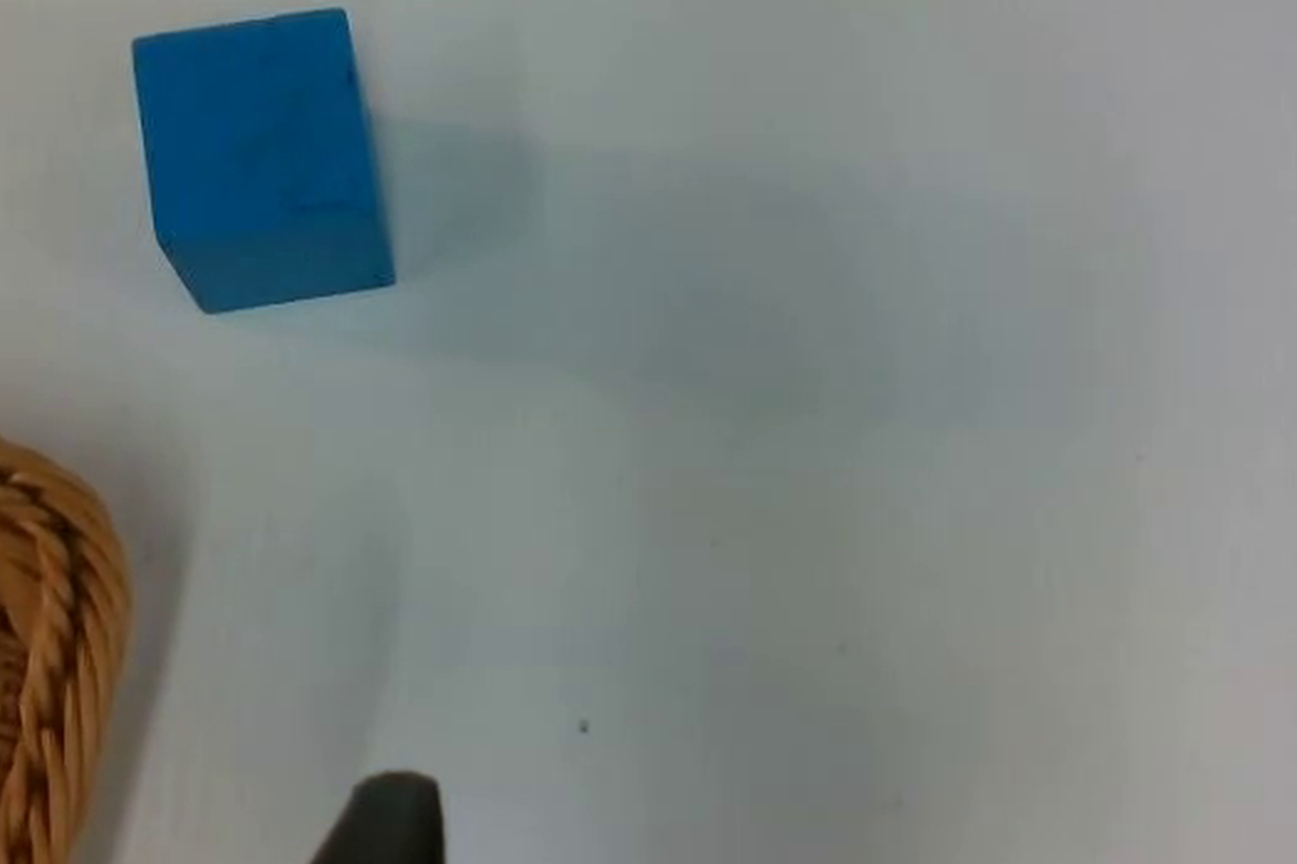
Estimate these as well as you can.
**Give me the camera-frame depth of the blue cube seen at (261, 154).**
~33.8cm

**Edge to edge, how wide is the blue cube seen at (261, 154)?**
~5.1cm

